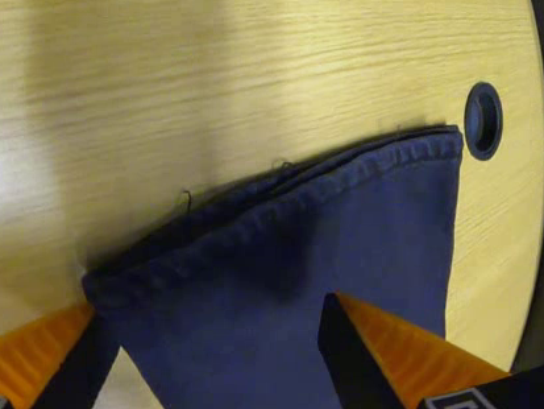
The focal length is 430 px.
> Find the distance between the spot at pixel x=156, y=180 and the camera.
6.6 inches.
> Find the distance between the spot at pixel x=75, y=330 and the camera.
5.0 inches.
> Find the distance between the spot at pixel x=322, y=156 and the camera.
8.2 inches.
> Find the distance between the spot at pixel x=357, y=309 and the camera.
5.9 inches.
